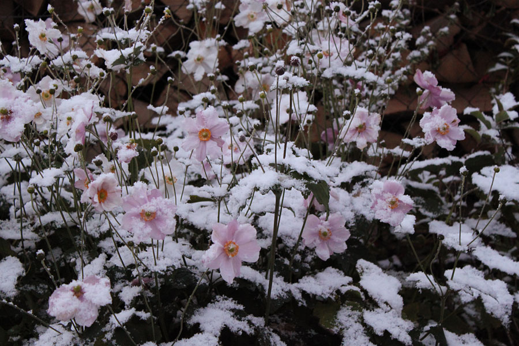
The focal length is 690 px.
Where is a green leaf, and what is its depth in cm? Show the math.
Position in the image: (320, 193)
Opposite edges: (315, 183), (329, 213)
Size in the image = √((329 - 315)² + (213 - 183)²) = 33 px
True size ≈ 3.1 cm
Depth = focal length × true size / size in the image = 690 × 3.1 / 33 = 64.8 cm
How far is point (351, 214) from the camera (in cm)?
79.4
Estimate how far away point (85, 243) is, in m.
0.762
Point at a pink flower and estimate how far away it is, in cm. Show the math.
Position in the image: (80, 300)
Opposite edges: (47, 312), (109, 288)
Size in the image = √((109 - 47)² + (312 - 288)²) = 66 px
True size ≈ 5.8 cm
Depth = focal length × true size / size in the image = 690 × 5.8 / 66 = 60.6 cm
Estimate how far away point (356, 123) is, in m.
0.809
